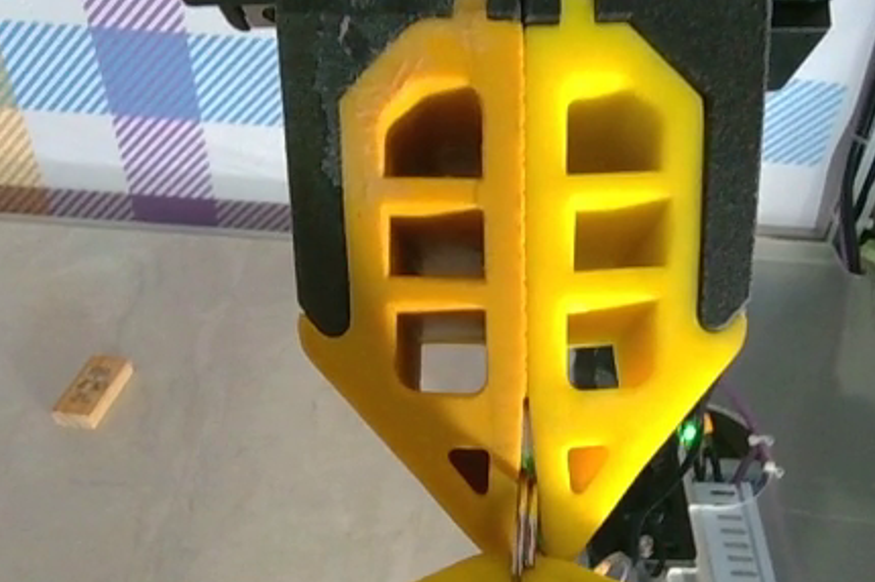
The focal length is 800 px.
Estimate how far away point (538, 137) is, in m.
0.087
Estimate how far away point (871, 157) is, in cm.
76.4
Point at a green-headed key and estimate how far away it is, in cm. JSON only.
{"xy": [532, 467], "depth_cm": 9.5}
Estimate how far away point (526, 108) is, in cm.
8.7
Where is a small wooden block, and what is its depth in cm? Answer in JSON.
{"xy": [90, 391], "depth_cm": 58.1}
